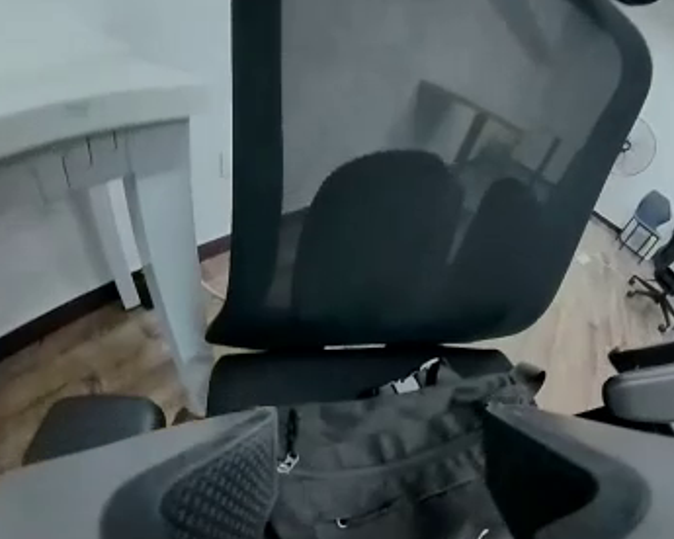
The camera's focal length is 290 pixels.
So how far is point (x=362, y=282) from point (x=346, y=131)?
Options: 11.1 cm | 16.0 cm
16.0 cm
What distance separates point (x=368, y=278) from point (x=379, y=516)?
Options: 11.5 cm | 17.3 cm | 38.6 cm | 25.8 cm
25.8 cm
what depth is point (x=379, y=516) at
Options: 46.7 cm | 13.5 cm | 25.1 cm
25.1 cm
How far is point (x=241, y=282) to point (x=325, y=504)?
Options: 34.9 cm | 24.7 cm | 12.3 cm | 17.4 cm
24.7 cm
Checking: how far is point (x=241, y=282) from my camera right now?
Options: 8.5 cm | 16.2 cm | 58.9 cm | 30.9 cm
30.9 cm
Depth to point (x=368, y=278), please.
Options: 32.6 cm | 16.8 cm
32.6 cm
